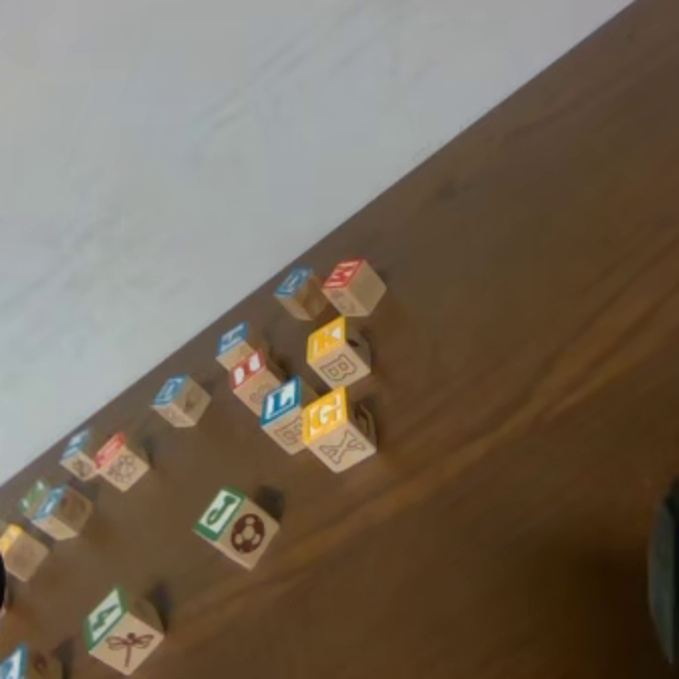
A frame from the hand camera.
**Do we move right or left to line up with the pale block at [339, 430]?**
Right for the pale block at [339, 430].

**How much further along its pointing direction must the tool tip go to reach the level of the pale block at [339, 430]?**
Around 22.4 cm to go.

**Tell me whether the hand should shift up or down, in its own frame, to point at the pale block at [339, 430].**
Move down.

